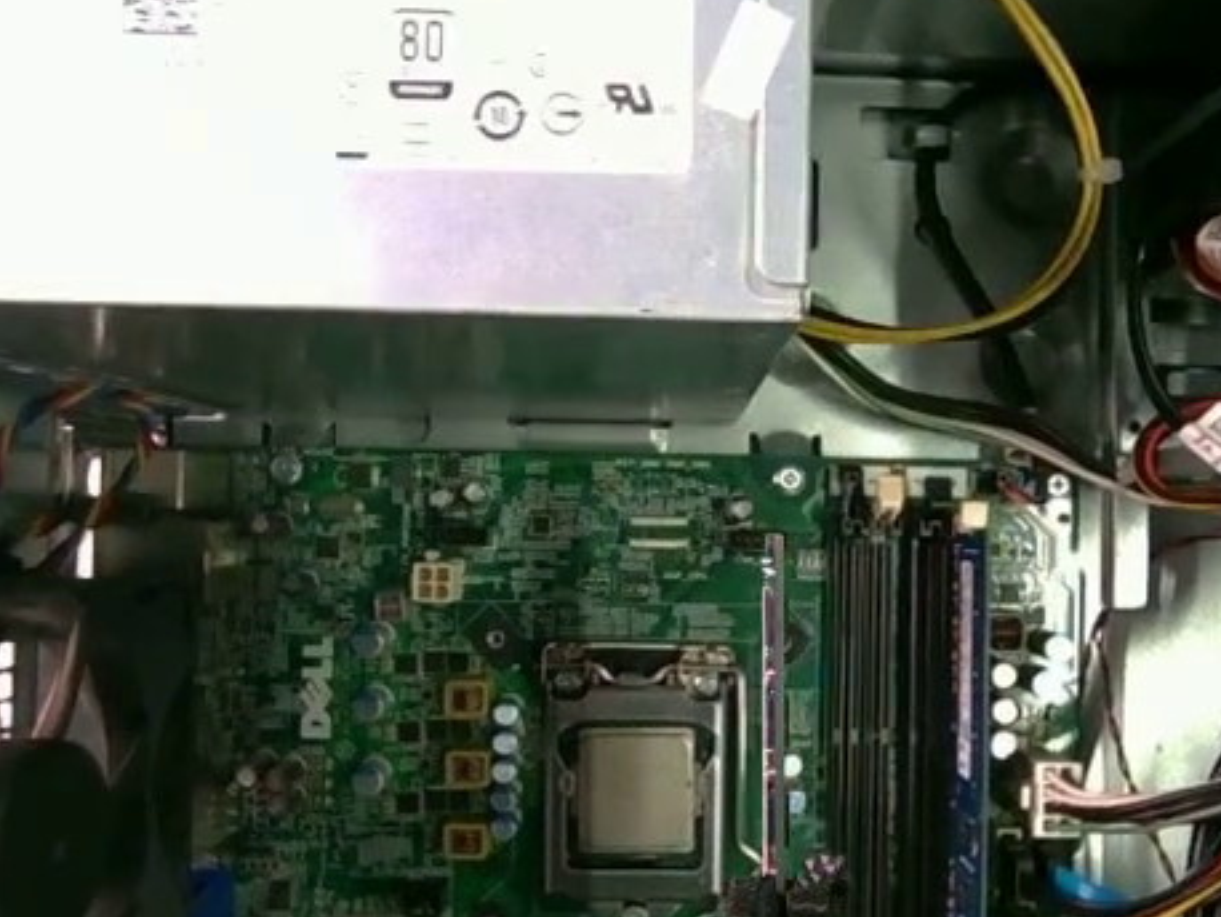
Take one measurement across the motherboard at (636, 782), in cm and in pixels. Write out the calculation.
Real span: about 19.7 cm
Opposite edges: (214, 777), (987, 787)
Apparent span = sqrt((987 - 214)^2 + (787 - 777)^2) = 773 px
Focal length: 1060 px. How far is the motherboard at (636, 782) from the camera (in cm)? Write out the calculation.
Depth = focal length * real span / apparent span = 1060 * 19.7 / 773 = 27.0 cm
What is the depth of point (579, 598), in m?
0.280
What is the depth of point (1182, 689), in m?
0.302
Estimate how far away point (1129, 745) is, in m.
0.299
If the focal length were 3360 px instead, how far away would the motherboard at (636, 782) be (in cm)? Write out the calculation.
Depth = focal length * real span / apparent span = 3360 * 19.7 / 773 = 85.6 cm
